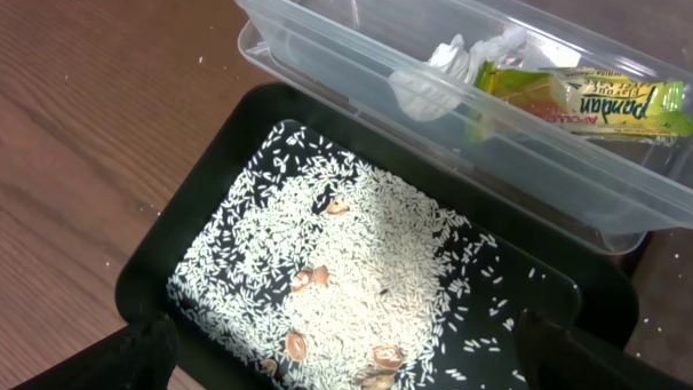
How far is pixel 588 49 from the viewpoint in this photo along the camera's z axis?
10.70 inches

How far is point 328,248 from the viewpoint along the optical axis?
0.263 metres

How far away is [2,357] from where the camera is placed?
11.00 inches

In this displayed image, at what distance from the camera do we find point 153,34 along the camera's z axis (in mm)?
333

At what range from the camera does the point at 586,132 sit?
0.250 meters

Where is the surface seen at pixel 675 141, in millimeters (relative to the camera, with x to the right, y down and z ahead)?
(211, -35, 239)

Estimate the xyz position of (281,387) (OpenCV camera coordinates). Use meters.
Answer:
(-0.043, 0.129, 0.246)

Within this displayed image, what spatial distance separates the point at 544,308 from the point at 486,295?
3.7 centimetres

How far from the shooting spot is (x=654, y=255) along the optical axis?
9.32 inches

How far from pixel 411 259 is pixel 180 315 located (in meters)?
0.171

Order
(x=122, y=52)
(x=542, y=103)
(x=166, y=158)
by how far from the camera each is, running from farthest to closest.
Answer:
(x=122, y=52) > (x=166, y=158) > (x=542, y=103)

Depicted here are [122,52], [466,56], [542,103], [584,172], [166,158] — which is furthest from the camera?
[122,52]

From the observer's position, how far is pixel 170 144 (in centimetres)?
30.3

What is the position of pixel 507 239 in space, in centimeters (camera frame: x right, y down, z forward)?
(10.7, 3.0, 24.8)

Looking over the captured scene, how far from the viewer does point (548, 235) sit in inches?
8.79

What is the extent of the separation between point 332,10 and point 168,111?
0.162m

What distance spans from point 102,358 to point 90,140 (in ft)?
1.022

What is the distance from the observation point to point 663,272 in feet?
0.767

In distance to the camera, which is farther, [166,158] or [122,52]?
[122,52]

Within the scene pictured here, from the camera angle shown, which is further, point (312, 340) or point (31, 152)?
point (31, 152)

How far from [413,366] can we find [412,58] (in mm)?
186

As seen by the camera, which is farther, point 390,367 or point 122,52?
point 122,52

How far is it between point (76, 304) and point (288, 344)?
0.570ft
